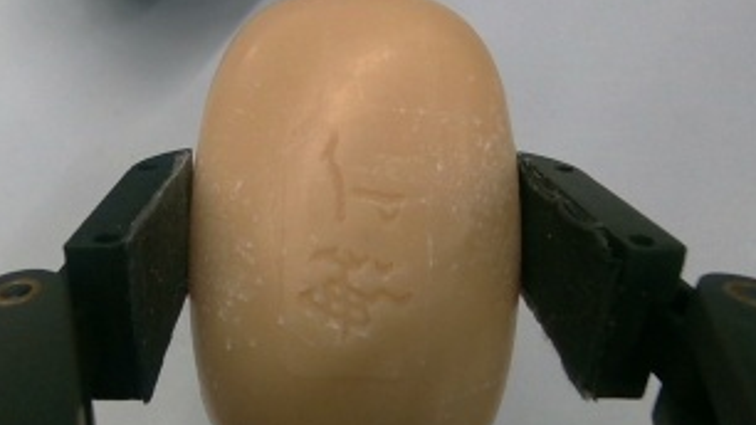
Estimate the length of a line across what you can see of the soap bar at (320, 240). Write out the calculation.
Real size ≈ 5.4 cm
Endpoints: (191, 240), (517, 240)
Size in pixels = 517 - 191 = 326 px
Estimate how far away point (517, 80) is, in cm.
19.5
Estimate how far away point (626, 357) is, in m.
0.075
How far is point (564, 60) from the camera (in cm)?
19.6
